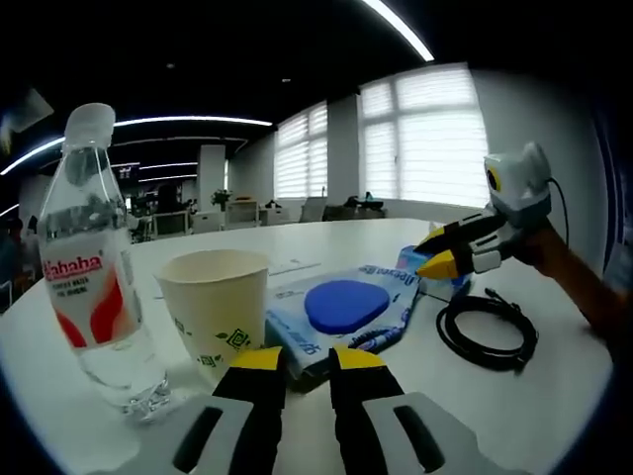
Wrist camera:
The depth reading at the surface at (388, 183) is 2.43 m.
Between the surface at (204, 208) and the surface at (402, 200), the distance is 4.86 m.
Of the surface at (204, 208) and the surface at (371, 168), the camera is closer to the surface at (371, 168).
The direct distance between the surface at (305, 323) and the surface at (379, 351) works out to 0.07 m.
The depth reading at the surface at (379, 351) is 0.16 m.
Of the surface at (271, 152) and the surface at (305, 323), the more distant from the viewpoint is the surface at (271, 152).
